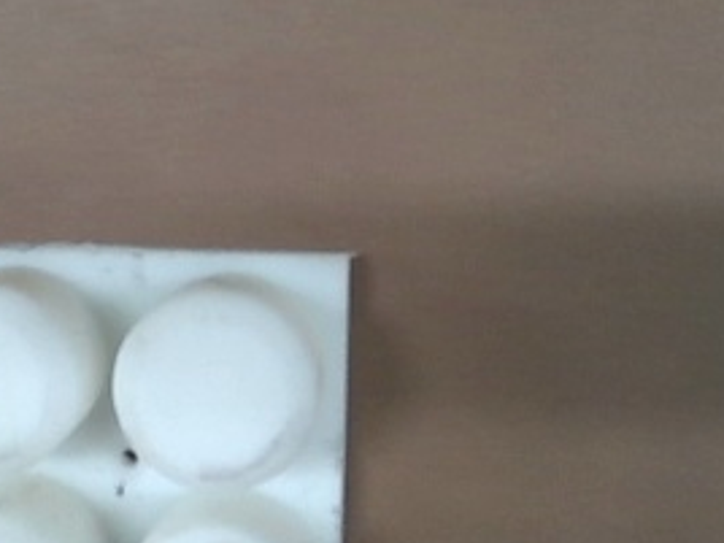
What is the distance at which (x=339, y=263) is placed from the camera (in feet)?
0.491

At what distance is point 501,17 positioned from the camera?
148 millimetres

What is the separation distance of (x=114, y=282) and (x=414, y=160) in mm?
46

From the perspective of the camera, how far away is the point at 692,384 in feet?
0.509

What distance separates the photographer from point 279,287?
148mm

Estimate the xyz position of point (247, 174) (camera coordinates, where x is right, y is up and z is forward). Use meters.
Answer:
(-0.017, 0.014, 0.152)

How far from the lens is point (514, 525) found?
158mm

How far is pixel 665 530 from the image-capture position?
15.8 cm

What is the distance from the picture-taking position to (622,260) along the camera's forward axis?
153mm

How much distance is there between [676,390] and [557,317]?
0.019m

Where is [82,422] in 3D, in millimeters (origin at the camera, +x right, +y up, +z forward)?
(-42, -23, 152)

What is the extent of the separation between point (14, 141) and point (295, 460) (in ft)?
0.206

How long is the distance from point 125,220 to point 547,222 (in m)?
0.060

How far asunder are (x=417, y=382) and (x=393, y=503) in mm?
19

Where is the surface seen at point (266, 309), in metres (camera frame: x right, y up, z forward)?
(-0.013, -0.005, 0.137)

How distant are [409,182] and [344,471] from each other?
42mm

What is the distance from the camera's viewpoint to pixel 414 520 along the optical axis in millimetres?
158

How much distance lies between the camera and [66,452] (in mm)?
152
